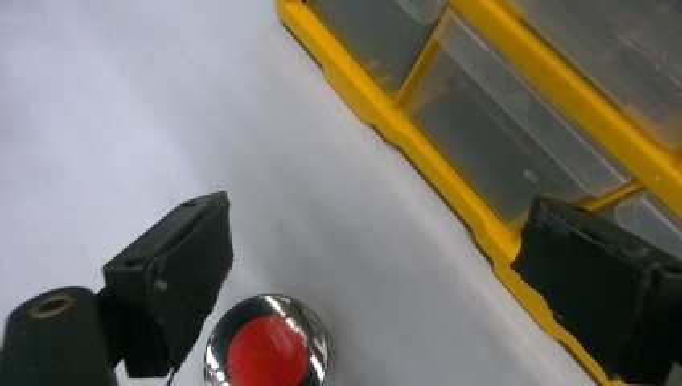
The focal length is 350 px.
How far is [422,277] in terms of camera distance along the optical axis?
0.737ft

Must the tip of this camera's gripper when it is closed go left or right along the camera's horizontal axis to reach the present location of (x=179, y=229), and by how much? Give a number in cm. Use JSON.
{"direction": "left", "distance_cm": 4.3}

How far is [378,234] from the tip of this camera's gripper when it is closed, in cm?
12.2

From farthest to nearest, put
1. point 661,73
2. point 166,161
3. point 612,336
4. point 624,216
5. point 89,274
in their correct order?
point 166,161 → point 89,274 → point 624,216 → point 661,73 → point 612,336

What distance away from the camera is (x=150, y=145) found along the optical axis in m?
0.219

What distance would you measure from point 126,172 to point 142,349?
0.570 ft

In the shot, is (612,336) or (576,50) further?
(576,50)

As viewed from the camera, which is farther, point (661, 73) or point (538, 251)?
point (661, 73)

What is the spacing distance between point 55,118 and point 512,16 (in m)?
0.261

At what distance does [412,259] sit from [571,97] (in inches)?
4.99

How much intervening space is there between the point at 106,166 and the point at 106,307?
0.578ft

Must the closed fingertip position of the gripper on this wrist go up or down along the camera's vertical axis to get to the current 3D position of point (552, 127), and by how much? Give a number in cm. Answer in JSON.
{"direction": "up", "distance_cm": 3.7}

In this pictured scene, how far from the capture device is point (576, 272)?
0.244 feet

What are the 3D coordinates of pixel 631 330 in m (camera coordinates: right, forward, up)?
(0.052, 0.062, -0.025)

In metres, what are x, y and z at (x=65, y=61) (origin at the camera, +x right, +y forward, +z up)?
(-0.182, 0.230, 0.086)

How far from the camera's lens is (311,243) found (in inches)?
8.53

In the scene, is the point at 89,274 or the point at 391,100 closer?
the point at 89,274

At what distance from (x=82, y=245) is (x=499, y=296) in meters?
0.251

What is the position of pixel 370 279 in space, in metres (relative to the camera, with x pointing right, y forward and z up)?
(0.019, 0.216, -0.053)

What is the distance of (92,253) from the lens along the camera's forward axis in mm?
183

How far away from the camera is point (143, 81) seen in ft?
0.780

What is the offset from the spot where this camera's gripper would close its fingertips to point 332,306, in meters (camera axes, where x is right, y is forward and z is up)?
(-0.014, 0.090, -0.060)

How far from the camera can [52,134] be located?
20.6 cm

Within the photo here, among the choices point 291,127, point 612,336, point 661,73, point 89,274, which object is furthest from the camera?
point 291,127

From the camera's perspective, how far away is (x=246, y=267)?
20.0 centimetres

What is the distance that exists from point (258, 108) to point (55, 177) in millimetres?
127

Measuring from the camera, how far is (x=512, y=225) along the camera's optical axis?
0.223 metres
